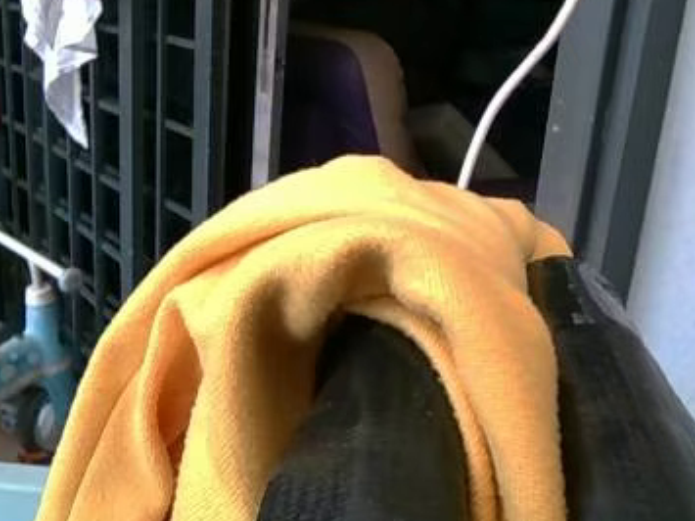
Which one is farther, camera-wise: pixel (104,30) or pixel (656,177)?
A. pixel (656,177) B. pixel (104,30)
B. pixel (104,30)
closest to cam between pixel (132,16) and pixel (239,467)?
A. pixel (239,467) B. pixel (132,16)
A. pixel (239,467)
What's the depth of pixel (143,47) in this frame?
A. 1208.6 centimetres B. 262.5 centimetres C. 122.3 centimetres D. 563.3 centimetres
C. 122.3 centimetres
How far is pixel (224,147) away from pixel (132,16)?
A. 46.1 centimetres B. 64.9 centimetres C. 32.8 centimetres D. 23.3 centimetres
D. 23.3 centimetres
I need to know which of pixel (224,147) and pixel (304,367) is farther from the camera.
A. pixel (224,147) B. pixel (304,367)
A. pixel (224,147)
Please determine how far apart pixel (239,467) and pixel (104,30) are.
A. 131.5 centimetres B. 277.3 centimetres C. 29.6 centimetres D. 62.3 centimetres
A. 131.5 centimetres
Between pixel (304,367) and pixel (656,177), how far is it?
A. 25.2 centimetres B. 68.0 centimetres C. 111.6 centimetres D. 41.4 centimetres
B. 68.0 centimetres
